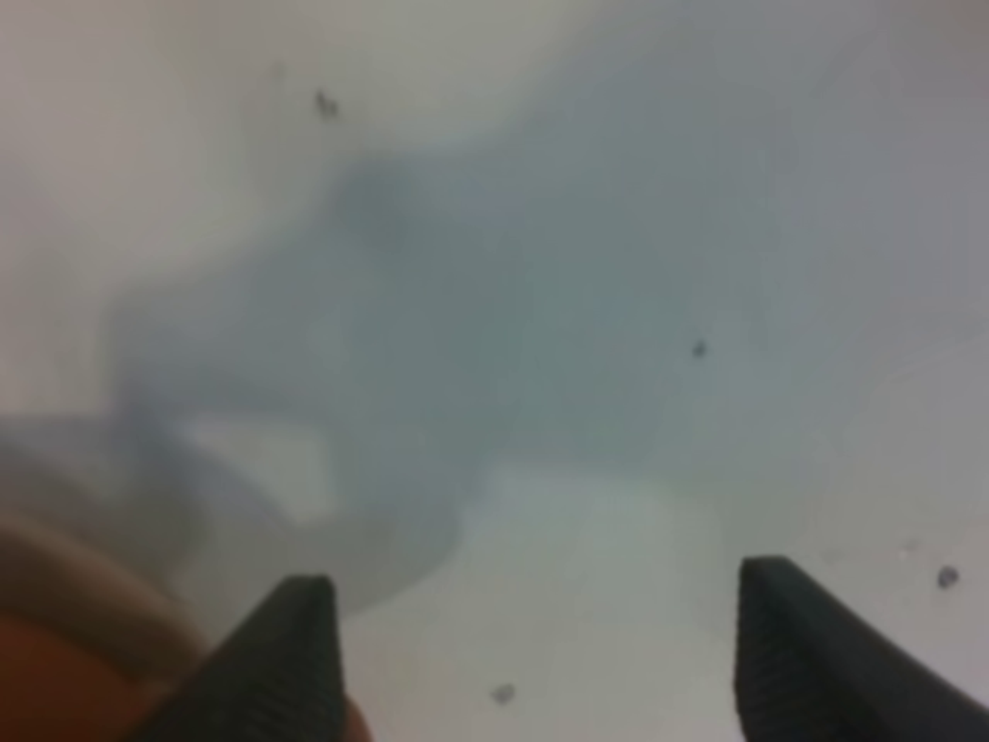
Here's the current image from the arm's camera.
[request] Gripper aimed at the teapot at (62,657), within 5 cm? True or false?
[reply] False.
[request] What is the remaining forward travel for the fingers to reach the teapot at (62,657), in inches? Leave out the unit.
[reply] 1.1
